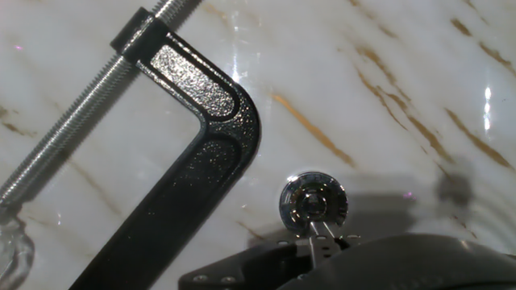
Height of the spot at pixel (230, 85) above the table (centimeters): 1.5
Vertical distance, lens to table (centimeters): 29.3
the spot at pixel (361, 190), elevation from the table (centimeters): 0.0
